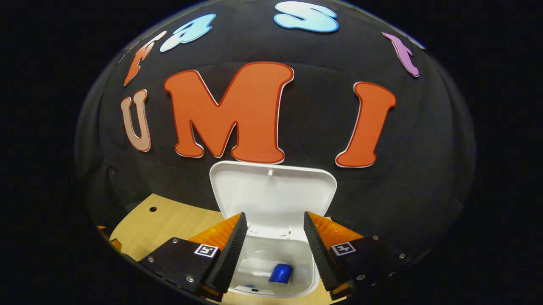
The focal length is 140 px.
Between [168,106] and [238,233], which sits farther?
[168,106]

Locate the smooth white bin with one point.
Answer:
[271, 262]

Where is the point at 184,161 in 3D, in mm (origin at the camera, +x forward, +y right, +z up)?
(393, -298, -21)

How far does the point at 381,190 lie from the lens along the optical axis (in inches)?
16.25

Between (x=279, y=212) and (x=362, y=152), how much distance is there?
0.318 metres

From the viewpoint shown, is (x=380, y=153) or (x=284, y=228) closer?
(x=284, y=228)

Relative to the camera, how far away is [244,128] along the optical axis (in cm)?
32.6

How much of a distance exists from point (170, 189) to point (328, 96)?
0.748 metres

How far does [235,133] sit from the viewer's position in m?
0.334

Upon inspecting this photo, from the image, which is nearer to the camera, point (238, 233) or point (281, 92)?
point (238, 233)

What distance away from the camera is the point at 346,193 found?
441 mm

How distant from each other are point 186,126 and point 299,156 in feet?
1.099

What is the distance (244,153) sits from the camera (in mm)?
361

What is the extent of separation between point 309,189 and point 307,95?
24.3 centimetres

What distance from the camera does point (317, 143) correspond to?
0.345 metres

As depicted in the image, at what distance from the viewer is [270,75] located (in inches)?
10.22

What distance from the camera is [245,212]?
21.8 centimetres

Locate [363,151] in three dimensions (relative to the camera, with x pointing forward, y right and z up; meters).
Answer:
(0.346, 0.277, 0.015)
